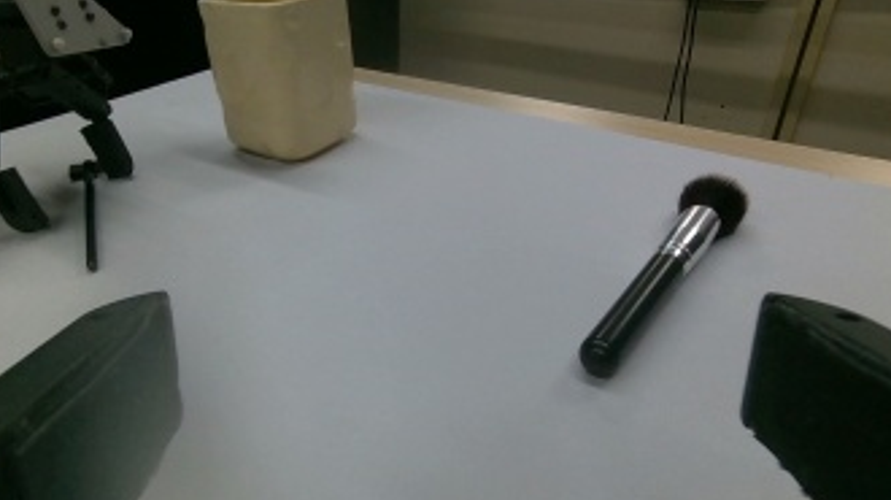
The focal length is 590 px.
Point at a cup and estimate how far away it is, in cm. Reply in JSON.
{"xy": [279, 36], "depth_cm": 37.3}
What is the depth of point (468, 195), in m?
0.369
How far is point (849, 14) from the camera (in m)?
1.166
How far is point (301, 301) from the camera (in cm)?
28.7
